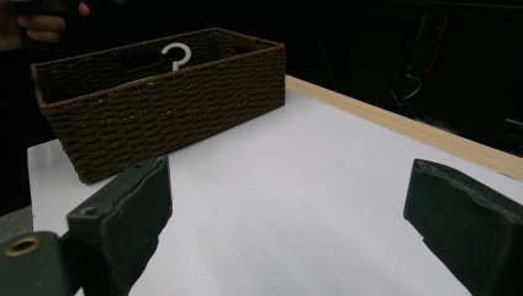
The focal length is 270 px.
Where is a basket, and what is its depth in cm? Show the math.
Location: (160, 105)
Edge pixels: (51, 126), (284, 77)
Size in pixels = √((284 − 51)² + (126 − 77)²) = 238 px
Physical size ≈ 38.1 cm
Depth = focal length × physical size / size in pixels = 270 × 38.1 / 238 = 43.2 cm
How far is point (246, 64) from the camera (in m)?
0.46
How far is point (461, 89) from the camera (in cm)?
139.4
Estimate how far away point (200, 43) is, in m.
0.66
